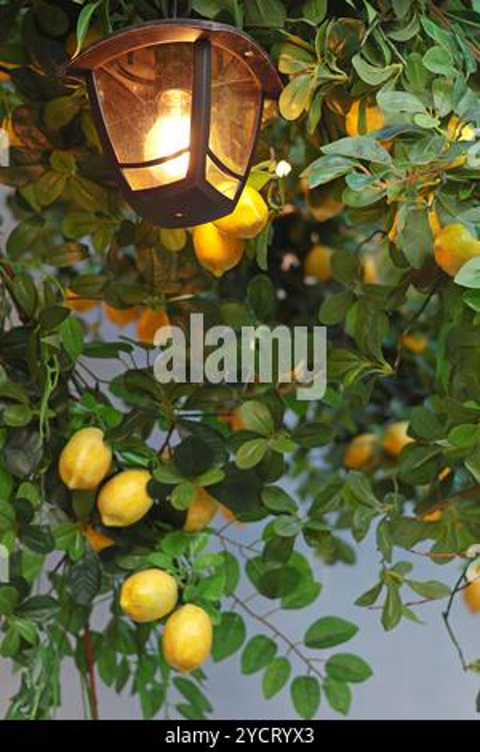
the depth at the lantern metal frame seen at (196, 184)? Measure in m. 1.825 meters.
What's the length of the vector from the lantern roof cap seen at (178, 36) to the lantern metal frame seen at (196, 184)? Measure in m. 0.140 meters.
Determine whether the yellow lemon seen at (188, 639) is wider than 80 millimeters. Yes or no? No.
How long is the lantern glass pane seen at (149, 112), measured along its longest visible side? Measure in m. 0.135 meters.
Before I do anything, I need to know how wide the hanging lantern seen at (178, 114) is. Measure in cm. 19.8 centimeters.
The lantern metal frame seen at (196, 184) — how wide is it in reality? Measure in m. 0.198 meters.
